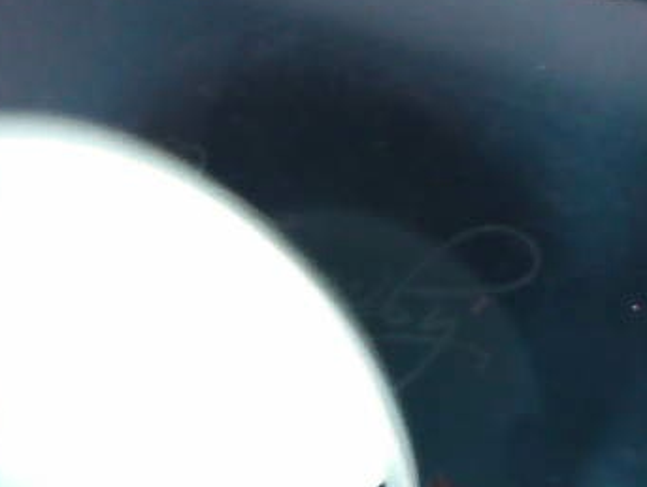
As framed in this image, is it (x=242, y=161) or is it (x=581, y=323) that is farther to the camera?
(x=242, y=161)

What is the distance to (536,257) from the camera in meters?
0.151

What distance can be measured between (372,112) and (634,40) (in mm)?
49

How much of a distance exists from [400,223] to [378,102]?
0.077 feet

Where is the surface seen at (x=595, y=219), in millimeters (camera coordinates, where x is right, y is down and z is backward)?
(48, -4, -147)

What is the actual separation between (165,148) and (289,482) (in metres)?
0.073

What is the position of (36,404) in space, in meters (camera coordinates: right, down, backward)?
(-0.054, 0.031, -0.167)

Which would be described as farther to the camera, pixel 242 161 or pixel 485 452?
pixel 242 161

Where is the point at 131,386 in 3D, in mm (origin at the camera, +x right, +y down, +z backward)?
(-36, 27, -164)

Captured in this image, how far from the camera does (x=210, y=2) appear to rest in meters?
0.177

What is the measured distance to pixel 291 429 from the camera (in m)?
0.152

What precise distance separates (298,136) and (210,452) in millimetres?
63

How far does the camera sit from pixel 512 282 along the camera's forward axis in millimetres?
152

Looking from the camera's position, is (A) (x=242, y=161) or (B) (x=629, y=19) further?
(A) (x=242, y=161)

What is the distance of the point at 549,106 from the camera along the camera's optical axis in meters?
0.152

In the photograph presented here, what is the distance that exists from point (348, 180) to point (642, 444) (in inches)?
2.86

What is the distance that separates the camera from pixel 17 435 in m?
0.167

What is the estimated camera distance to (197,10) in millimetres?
178

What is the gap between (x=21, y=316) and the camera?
6.26 inches

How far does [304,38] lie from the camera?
0.169 meters

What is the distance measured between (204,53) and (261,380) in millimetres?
68
